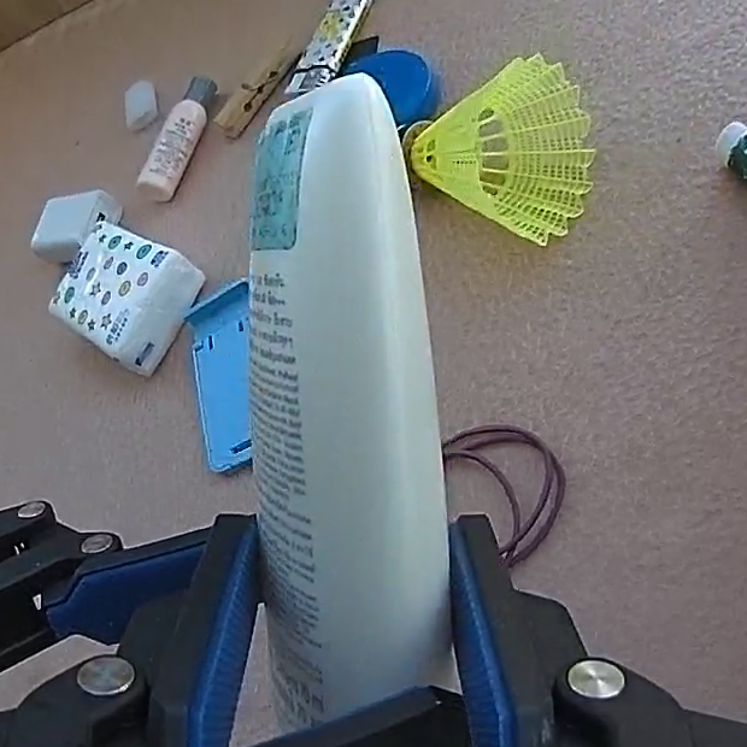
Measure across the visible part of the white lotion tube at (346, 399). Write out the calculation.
True span ≈ 2.6 cm
Edges: (251, 408), (435, 392)
Span in pixels = √((435 - 251)² + (408 - 392)²) = 185 px
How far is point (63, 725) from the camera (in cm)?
6.8
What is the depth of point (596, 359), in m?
0.228
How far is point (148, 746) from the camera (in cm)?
7.1
